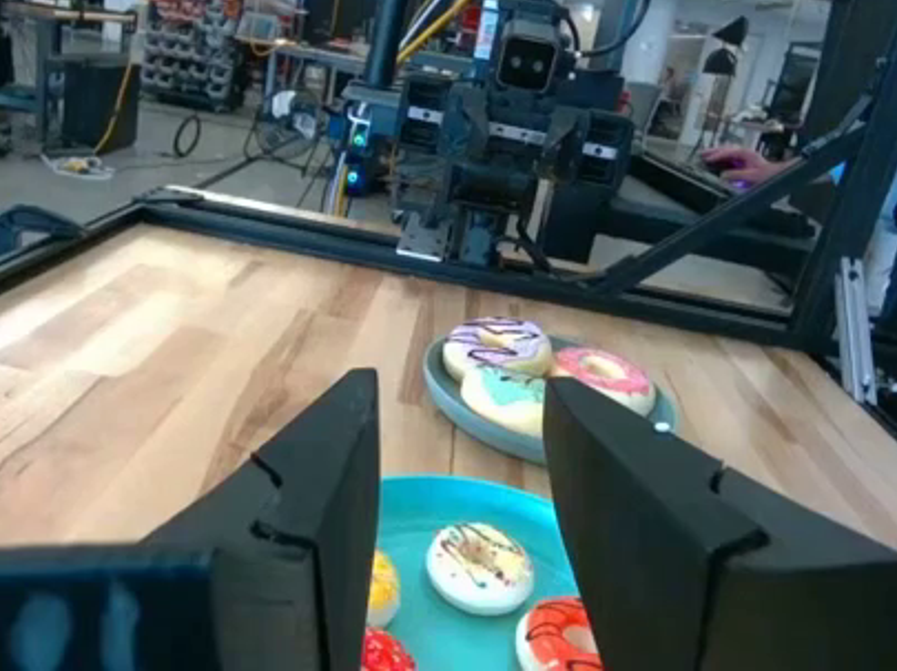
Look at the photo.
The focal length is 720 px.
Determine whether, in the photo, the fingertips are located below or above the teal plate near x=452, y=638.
The fingertips appear above the teal plate near x=452, y=638 in the photo.
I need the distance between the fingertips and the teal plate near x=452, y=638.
Around 0.225 m to the teal plate near x=452, y=638.
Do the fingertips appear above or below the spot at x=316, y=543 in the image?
The fingertips appear above the spot at x=316, y=543 in the image.
